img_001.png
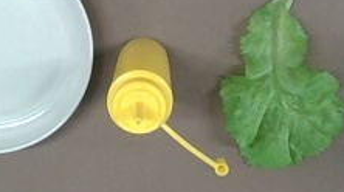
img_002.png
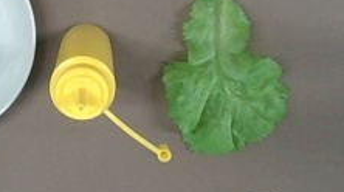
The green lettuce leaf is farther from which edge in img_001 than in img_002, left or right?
left
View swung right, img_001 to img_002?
yes
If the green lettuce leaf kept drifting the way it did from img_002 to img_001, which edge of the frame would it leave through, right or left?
right
